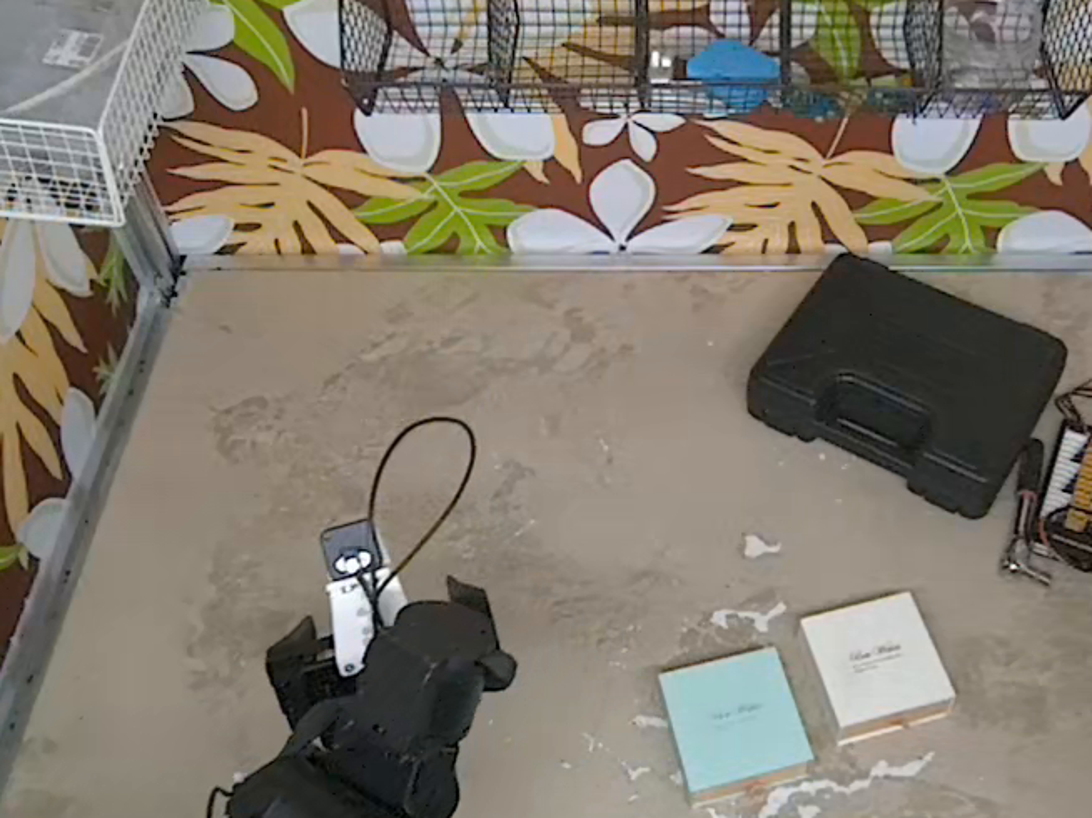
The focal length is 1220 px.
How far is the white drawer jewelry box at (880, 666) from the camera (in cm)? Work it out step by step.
True size ≈ 10.3 cm
Opposite edges: (860, 601), (901, 731)
Size in the image = √((901 − 860)² + (731 − 601)²) = 136 px
Depth = focal length × true size ÷ size in the image = 1220 × 10.3 ÷ 136 = 92.4 cm
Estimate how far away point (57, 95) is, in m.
0.84
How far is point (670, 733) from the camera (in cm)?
89.4
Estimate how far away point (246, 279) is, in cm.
125.0
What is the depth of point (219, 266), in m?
1.26
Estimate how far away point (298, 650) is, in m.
0.76
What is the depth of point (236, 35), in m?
1.07
